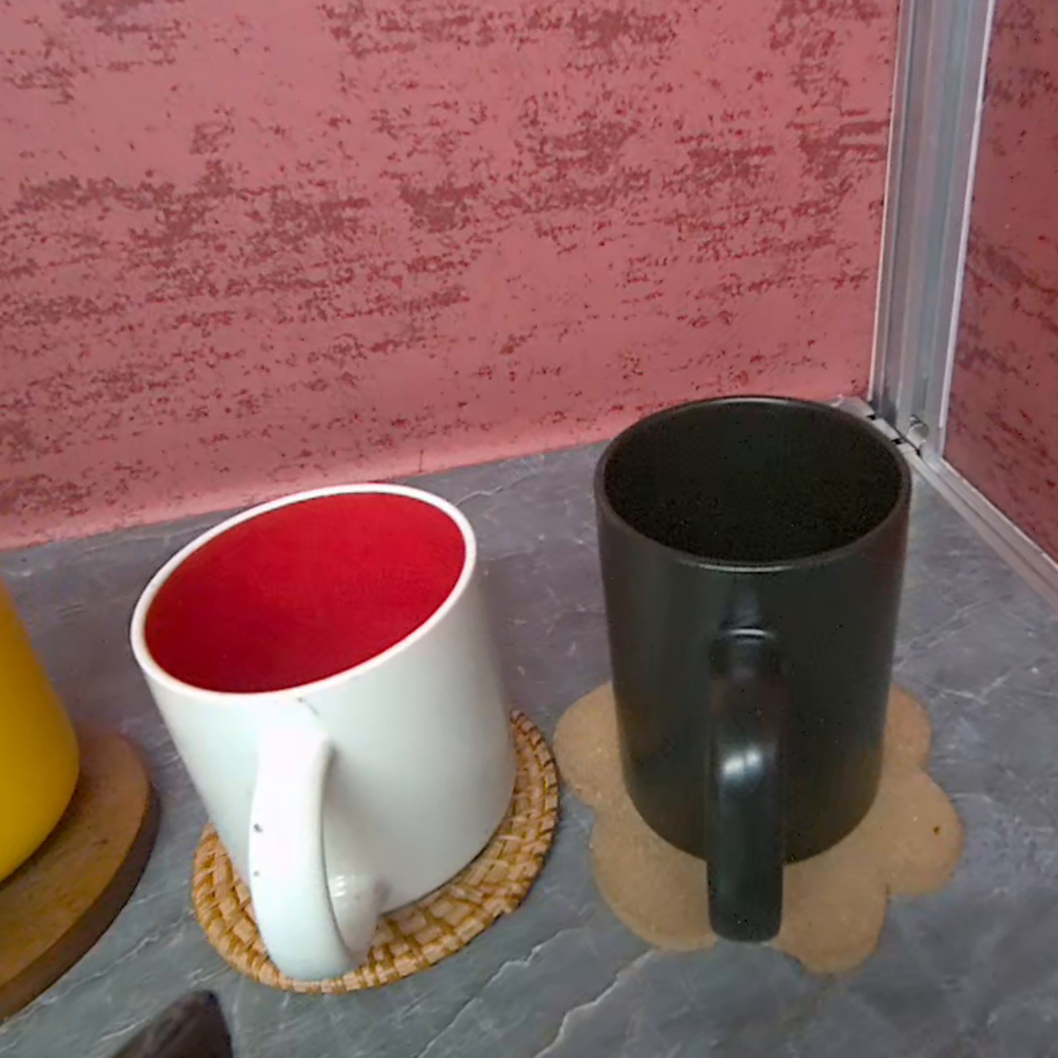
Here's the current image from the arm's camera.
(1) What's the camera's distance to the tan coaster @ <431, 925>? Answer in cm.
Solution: About 24.3 centimeters.
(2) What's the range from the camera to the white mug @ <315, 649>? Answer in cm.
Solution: About 27.2 centimeters from the camera.
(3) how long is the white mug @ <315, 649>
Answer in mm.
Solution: Roughly 109 millimeters at its longest.
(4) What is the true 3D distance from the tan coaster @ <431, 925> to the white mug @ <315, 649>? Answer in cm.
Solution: About 8.3 centimeters.
